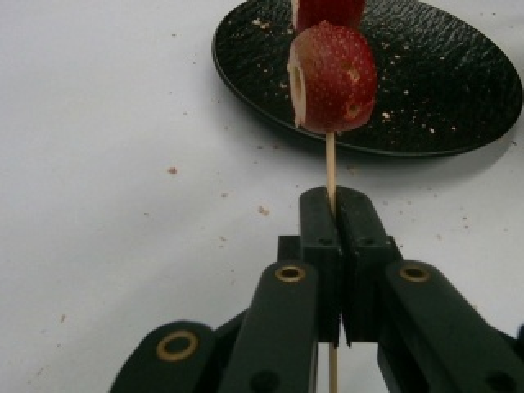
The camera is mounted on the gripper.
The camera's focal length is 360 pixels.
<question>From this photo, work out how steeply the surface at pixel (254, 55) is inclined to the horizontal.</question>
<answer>14°</answer>
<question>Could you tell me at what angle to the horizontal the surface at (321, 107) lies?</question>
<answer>89°</answer>
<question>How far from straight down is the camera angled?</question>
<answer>39°</answer>
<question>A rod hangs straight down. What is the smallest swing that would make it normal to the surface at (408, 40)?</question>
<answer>10°</answer>
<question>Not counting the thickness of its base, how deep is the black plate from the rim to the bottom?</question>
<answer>0.6 inches</answer>
